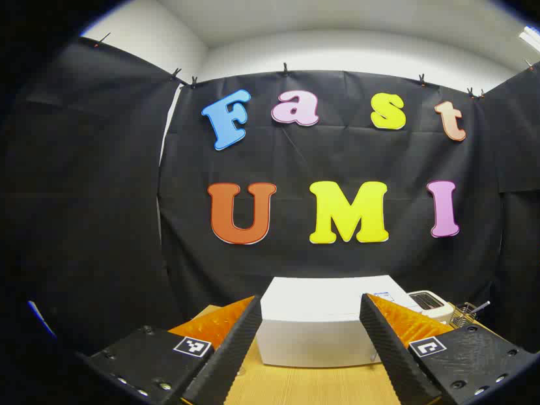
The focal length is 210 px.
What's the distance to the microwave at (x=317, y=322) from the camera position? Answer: The estimated depth of the microwave at (x=317, y=322) from the camera is 14.6 inches.
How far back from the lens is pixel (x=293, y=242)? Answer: The scene depth at pixel (x=293, y=242) is 33.5 inches.
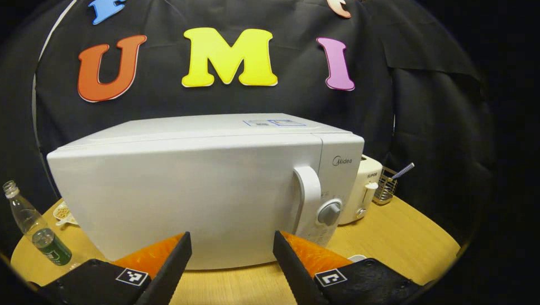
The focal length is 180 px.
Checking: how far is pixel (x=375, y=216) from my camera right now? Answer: Pixel (x=375, y=216) lies at roughly 14.9 inches from the camera.
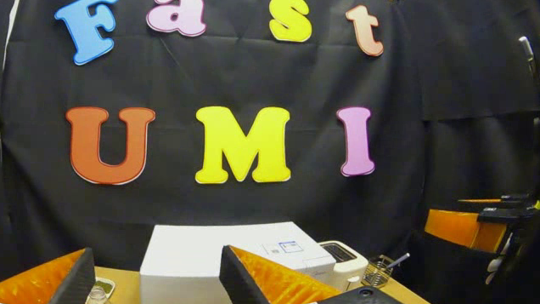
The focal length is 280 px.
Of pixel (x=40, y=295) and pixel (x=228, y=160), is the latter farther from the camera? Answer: yes
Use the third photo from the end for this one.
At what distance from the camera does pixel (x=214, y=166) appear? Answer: From where the picture was taken, pixel (x=214, y=166) is about 37.0 inches away.
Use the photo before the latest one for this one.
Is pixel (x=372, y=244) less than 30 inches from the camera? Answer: yes
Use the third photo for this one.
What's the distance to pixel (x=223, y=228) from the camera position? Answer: The camera sees pixel (x=223, y=228) at a depth of 28.3 inches.
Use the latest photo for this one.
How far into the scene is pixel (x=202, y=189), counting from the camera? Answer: The z-distance from the camera to pixel (x=202, y=189) is 35.5 inches.
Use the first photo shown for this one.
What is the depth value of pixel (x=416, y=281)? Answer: The camera sees pixel (x=416, y=281) at a depth of 28.3 inches.
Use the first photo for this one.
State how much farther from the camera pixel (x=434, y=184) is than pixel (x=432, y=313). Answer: With pixel (x=432, y=313) set to zero depth, pixel (x=434, y=184) sits at 14.2 inches.
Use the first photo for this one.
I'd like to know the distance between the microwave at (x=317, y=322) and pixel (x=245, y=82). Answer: Straight-line distance, the microwave at (x=317, y=322) to pixel (x=245, y=82): 49.3 inches.
